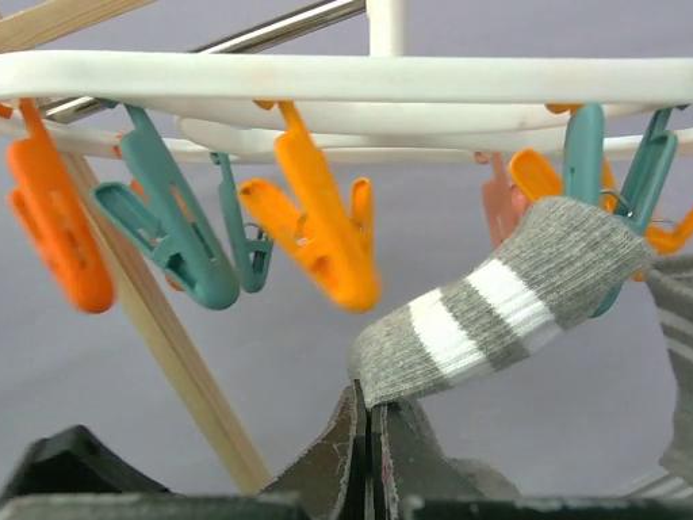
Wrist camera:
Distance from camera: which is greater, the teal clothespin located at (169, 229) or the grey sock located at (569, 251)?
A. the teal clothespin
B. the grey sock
A

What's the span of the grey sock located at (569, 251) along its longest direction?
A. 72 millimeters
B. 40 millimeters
A

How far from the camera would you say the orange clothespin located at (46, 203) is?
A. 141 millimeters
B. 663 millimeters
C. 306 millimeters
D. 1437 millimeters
A

